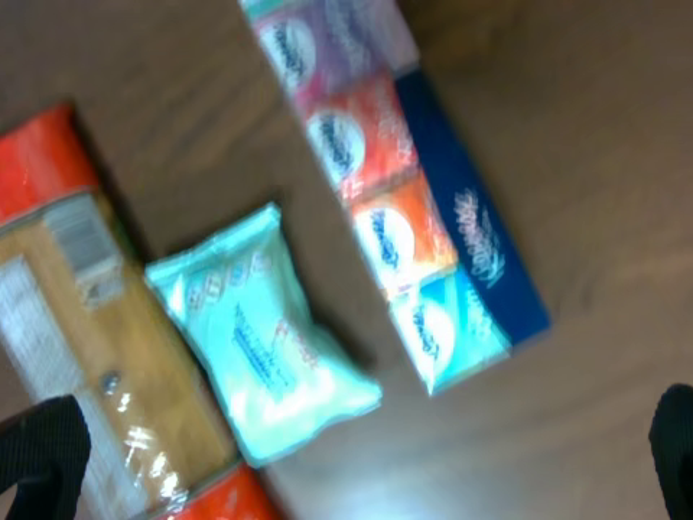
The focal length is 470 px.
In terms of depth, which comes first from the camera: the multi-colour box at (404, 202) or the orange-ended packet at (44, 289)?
the multi-colour box
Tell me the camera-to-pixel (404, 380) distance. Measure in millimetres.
293 mm
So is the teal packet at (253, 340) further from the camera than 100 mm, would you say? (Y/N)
Y
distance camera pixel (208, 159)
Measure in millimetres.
298 mm
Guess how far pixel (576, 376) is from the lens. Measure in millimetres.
288 mm
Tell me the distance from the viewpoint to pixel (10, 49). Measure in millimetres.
304 mm
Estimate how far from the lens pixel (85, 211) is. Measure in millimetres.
275 mm
